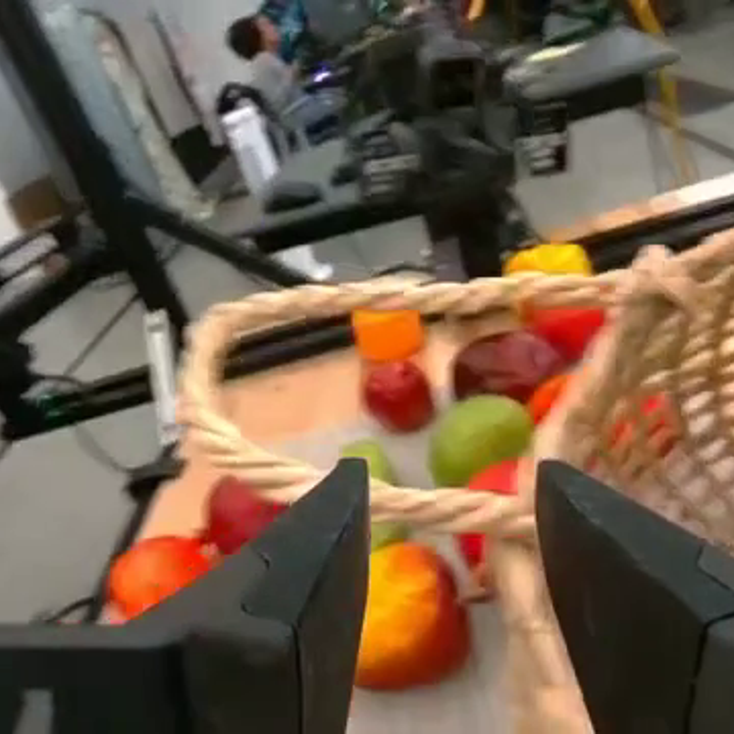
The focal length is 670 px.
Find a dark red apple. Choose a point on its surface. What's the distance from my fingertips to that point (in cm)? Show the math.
Where the fingertips would meet: pixel (465, 483), depth ≈ 10.9 cm
Dark red apple: pixel (396, 388), depth ≈ 56.7 cm
Ahead = object depth - fingertip depth = 56.7 - 10.9 = 45.8 cm
Right of the fingertips ≈ -1.4 cm
Down from the fingertips ≈ -0.3 cm
Distance = √(ahead² + right² + down²) = √(45.8² + (-1.4)² + (-0.3)²) = 45.8 cm
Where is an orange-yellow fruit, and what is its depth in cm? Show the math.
Position in the image: (414, 645)
Opposite edges: (409, 687), (426, 547)
Size in pixels = √((426 - 409)² + (687 - 547)²) = 141 px
Actual size ≈ 7.2 cm
Depth = focal length · actual size / size in pixels = 670 · 7.2 / 141 = 34.2 cm
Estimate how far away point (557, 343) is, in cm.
56.5
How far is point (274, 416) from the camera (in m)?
0.68
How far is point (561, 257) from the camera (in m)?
0.63
